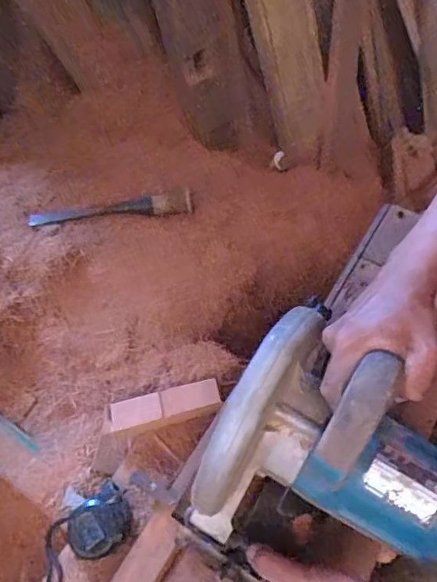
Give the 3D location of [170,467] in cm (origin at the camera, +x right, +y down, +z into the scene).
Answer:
(-5.5, 20.1, 56.1)

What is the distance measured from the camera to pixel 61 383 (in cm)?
66.2

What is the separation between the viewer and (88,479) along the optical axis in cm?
58.6

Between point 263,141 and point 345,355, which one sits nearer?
point 345,355

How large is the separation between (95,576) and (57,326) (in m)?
0.318

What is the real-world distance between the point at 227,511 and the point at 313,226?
0.597 m

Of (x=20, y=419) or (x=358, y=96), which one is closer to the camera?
(x=20, y=419)

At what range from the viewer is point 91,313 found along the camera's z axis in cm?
69.9

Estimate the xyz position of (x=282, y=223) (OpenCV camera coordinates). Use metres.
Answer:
(0.109, -0.117, 0.851)

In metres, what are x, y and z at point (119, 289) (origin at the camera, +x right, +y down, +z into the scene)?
(-0.146, -0.003, 0.723)

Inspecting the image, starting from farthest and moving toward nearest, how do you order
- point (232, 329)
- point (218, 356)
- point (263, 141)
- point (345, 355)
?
point (263, 141)
point (232, 329)
point (218, 356)
point (345, 355)

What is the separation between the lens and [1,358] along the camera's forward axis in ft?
2.152

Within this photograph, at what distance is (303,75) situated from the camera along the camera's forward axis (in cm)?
115.5

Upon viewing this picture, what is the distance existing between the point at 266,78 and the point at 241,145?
161mm

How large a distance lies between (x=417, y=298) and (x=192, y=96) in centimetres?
80.8

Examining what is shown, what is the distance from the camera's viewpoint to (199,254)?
2.530 feet

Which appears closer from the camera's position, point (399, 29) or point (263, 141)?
point (263, 141)

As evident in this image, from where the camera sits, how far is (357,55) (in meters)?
1.270

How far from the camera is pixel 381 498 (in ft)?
1.297

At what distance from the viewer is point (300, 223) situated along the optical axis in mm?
879

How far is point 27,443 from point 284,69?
935mm

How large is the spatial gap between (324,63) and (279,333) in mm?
984

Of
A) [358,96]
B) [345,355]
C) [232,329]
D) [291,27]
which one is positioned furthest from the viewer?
[358,96]
